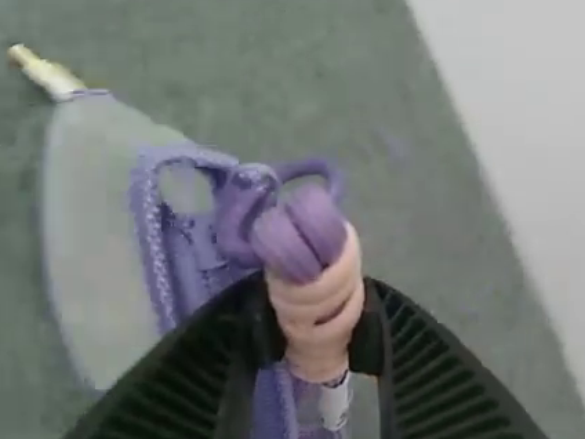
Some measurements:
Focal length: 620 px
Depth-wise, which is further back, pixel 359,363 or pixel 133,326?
pixel 133,326
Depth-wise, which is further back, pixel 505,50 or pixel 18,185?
pixel 505,50
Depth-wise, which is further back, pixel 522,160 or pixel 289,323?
pixel 522,160
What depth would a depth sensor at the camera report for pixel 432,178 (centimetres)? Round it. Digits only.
46
